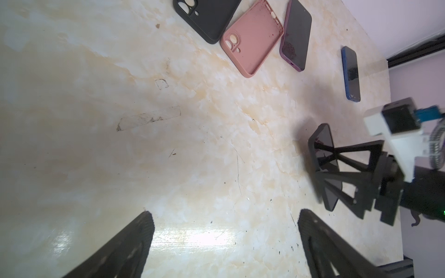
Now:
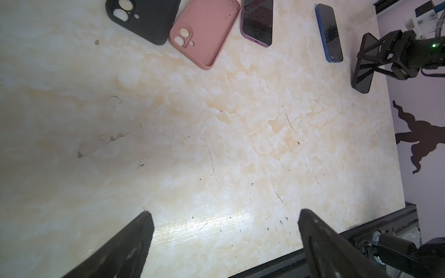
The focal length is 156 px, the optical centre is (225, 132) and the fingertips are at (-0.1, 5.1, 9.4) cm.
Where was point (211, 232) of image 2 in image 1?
[226, 243]
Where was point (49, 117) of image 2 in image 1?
[99, 82]
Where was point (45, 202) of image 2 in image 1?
[74, 169]
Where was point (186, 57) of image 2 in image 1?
[231, 61]
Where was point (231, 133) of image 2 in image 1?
[259, 144]
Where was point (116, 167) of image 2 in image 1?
[149, 150]
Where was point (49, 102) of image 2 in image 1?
[103, 68]
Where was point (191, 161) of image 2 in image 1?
[219, 161]
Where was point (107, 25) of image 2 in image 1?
[170, 13]
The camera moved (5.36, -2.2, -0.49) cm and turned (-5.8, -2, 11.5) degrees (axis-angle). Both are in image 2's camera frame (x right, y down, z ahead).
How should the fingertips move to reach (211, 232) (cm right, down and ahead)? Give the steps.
Match in image 1: (226, 243)
Lens distortion: small
Corrected for the turn = (226, 243) rotated by (5.8, 2, -11.5) degrees = (250, 218)
Disparity in x = 250 - 211 = 39 px
Pixels from centre = 250 - 225 = 25 px
Depth = (focal length · move right - pixels from centre · move ahead) / disparity = (156 · 5.36 - 25 · (-0.49)) / 39 = (836.16 - (-12.25)) / 39 = 848.41 / 39 = 21.8 cm
Right of the camera ≈ -1.9 cm
Down from the camera ≈ 13.2 cm
Offset = (right, down, depth) - fingertips = (-1.9, 13.2, 21.8) - (-0.1, 5.1, 9.4) = (-1.8, 8.1, 12.4) cm
Is that point where the fingertips would close? no
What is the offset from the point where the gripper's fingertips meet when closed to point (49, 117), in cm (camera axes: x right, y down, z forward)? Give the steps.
Match in image 1: (99, 82)
Lens distortion: small
Corrected for the turn = (99, 82) rotated by (5.8, 2, -11.5) degrees = (95, 92)
Disparity in x = 95 - 49 = 46 px
Pixels from centre = 95 - 225 = -130 px
Depth = (focal length · move right - pixels from centre · move ahead) / disparity = (156 · 5.36 - (-130) · (-0.49)) / 46 = (836.16 - 63.7) / 46 = 772.46 / 46 = 16.8 cm
Right of the camera = (x - centre x) · depth / focal length = (49 - 225) · 16.8 / 156 = -19.0 cm
Down from the camera = (y - centre y) · depth / focal length = (117 - 132) · 16.8 / 156 = -1.6 cm
Offset = (right, down, depth) - fingertips = (-19.0, -1.6, 16.8) - (-0.1, 5.1, 9.4) = (-18.9, -6.7, 7.4) cm
Is that point where the fingertips would close? no
